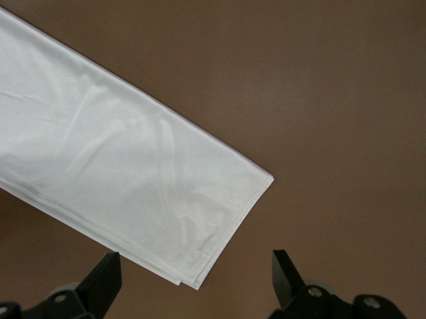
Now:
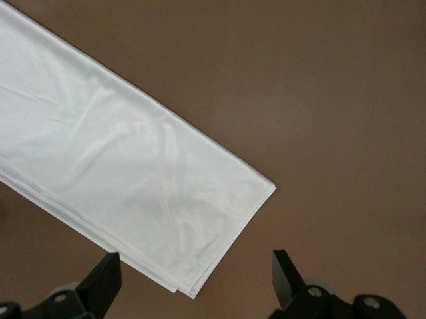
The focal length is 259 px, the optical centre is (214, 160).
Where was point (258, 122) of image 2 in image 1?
[254, 114]
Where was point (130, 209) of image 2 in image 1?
[130, 206]
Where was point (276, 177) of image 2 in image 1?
[274, 168]
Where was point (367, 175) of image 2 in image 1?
[362, 162]
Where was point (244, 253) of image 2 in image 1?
[245, 243]
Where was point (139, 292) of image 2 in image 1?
[143, 287]
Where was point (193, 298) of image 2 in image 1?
[197, 289]
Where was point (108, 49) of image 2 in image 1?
[98, 45]
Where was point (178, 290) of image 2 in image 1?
[182, 282]
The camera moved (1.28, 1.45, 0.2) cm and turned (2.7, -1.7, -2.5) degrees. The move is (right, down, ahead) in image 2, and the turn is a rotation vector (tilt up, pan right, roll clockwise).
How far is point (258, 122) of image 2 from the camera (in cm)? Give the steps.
Match in image 1: (254, 114)
Lens distortion: small
Corrected for the turn = (254, 114) rotated by (-2.7, 1.7, 2.5) degrees = (263, 128)
Parallax in y = 128 - 122 = 6 px, too small to triangulate
Depth ≈ 58.2 cm
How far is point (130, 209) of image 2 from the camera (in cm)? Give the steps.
Match in image 1: (130, 206)
Lens distortion: small
Corrected for the turn = (130, 206) rotated by (-2.7, 1.7, 2.5) degrees = (136, 215)
Parallax in x = 136 - 130 = 6 px, too small to triangulate
Depth ≈ 60.2 cm
